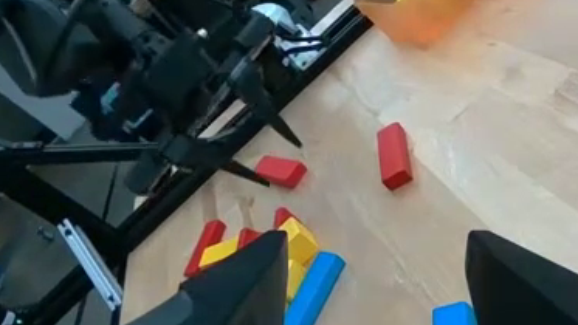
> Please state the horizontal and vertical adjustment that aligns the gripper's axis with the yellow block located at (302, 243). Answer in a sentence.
It's 4.0 cm left and 17.7 cm down in the gripper's frame.
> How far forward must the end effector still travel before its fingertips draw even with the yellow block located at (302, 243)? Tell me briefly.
Looks like 31.0 cm.
